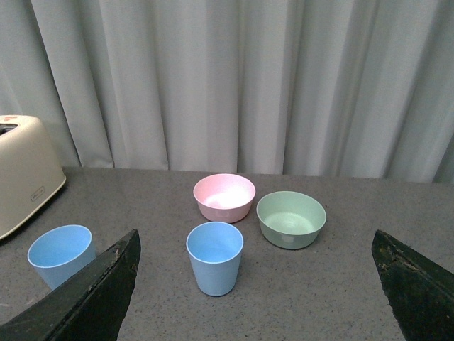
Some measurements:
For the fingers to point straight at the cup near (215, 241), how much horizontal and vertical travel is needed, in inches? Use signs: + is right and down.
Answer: (-1.1, +9.2)
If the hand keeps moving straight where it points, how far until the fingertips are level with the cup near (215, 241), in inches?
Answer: 9.5
